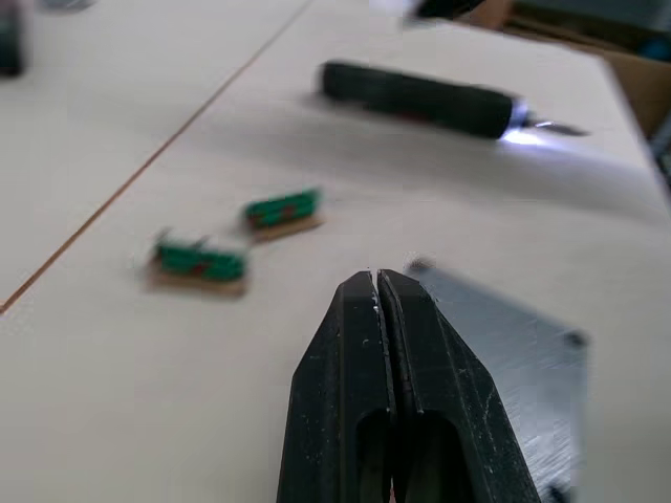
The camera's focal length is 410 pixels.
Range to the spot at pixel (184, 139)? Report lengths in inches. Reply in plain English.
The camera is 12.2 in from the spot at pixel (184, 139).
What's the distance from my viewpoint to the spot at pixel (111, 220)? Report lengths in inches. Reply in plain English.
Looks like 9.7 in.
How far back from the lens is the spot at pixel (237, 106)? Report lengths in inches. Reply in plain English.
Roughly 13.8 in.
